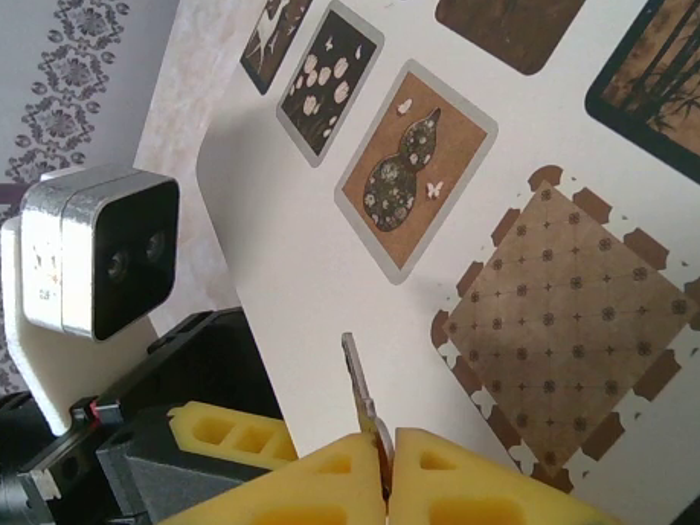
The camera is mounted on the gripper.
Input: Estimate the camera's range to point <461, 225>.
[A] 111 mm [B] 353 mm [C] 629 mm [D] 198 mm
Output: [A]
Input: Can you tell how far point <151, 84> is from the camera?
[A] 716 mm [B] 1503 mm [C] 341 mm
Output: [A]
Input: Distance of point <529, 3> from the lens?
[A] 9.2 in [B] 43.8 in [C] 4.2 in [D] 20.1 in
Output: [C]
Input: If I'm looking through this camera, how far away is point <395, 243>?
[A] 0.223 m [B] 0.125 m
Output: [B]
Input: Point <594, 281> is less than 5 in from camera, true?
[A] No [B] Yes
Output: [B]
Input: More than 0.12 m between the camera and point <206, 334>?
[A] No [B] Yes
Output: [B]
